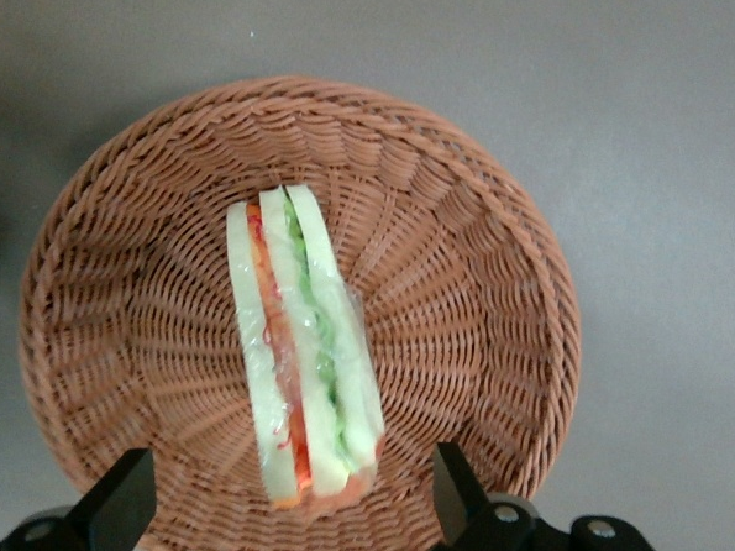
Give the pixel coordinates of the basket.
x=114, y=321

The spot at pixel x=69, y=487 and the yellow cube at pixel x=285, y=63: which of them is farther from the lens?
I can't tell, because I don't see any yellow cube.

